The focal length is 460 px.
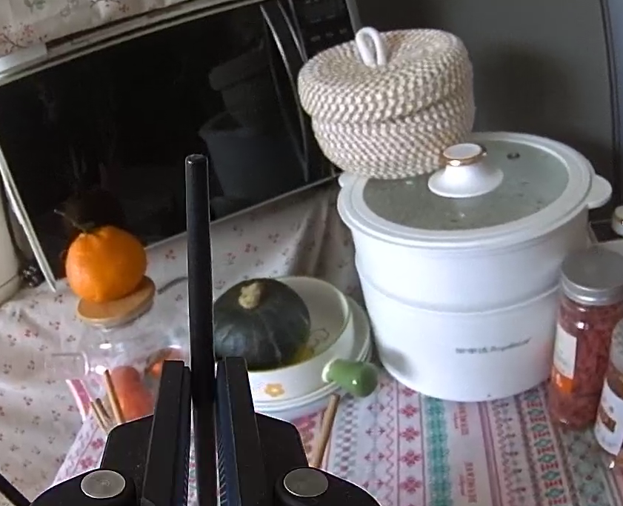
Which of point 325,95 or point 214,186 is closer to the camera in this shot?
point 325,95

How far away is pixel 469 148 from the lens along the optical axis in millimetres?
475

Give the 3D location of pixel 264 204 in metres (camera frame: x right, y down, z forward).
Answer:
(-0.060, -0.062, 0.696)

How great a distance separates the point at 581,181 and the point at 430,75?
0.160m

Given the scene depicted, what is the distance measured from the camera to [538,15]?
59.9 centimetres

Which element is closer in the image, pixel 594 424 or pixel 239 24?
pixel 594 424

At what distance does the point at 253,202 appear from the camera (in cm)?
69.1

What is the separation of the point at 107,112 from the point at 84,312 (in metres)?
0.226

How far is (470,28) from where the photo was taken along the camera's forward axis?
0.722m

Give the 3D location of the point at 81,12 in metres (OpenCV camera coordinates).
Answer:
(-0.232, -0.252, 0.493)

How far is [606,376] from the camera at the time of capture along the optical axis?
0.364 m

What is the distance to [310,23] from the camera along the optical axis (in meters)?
0.630

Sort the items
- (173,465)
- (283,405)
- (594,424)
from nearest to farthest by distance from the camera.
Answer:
(173,465), (594,424), (283,405)

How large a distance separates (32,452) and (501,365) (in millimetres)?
664

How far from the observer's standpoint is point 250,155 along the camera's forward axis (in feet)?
2.204

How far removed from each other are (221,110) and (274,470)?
1.939 feet

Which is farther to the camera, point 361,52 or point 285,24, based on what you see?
point 285,24

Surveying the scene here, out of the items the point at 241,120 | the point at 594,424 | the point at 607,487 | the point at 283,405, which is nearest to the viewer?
the point at 607,487

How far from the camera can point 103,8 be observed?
0.503 m

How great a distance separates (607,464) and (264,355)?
0.330 meters

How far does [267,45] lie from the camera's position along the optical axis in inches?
24.64

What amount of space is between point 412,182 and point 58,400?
569 millimetres

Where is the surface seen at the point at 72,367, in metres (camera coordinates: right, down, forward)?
(-0.325, 0.164, 0.691)
